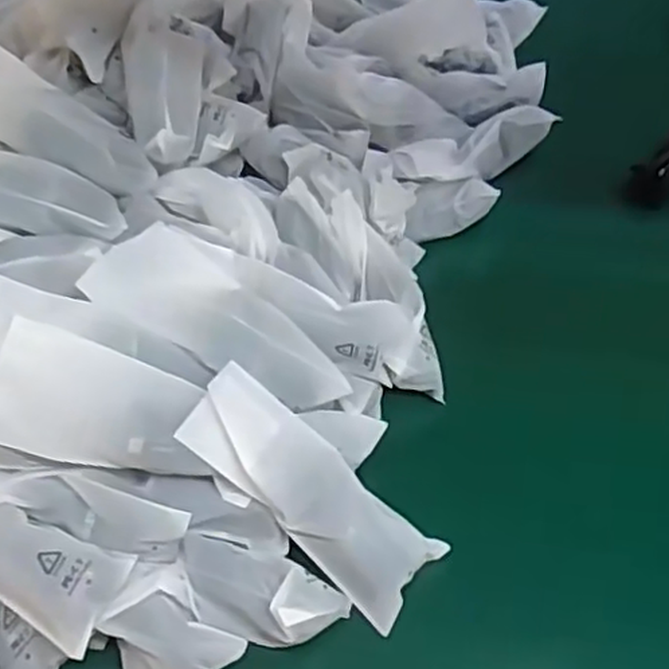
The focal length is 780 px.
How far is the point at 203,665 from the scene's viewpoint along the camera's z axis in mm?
365

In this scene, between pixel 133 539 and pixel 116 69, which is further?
pixel 116 69

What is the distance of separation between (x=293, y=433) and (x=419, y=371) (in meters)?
0.09

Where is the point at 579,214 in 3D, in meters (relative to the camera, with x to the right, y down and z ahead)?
(0.180, -0.088, 0.573)

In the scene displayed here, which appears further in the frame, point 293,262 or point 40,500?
point 293,262

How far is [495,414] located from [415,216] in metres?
0.15

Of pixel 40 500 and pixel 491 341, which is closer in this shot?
pixel 40 500

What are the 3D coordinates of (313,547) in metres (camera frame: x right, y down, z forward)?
(-0.011, 0.112, 0.408)

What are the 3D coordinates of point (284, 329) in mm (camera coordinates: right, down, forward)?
(-28, -3, 443)

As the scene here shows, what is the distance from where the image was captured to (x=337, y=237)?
507 mm

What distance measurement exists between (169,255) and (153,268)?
12 mm

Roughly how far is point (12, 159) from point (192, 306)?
13.5 centimetres

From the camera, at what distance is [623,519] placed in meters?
0.44

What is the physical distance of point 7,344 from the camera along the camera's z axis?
38.9 cm

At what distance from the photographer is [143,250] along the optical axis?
44.2 cm

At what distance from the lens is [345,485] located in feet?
1.33

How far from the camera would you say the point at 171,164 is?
498 millimetres

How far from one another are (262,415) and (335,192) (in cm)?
16.3

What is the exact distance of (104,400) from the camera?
398 millimetres

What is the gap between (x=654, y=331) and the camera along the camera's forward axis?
0.51 metres

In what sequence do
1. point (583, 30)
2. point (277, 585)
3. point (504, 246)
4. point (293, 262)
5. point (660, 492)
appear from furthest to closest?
1. point (583, 30)
2. point (504, 246)
3. point (293, 262)
4. point (660, 492)
5. point (277, 585)

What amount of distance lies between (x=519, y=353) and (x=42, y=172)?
0.31 m

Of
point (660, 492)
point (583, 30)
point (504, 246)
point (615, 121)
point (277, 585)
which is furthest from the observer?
point (583, 30)
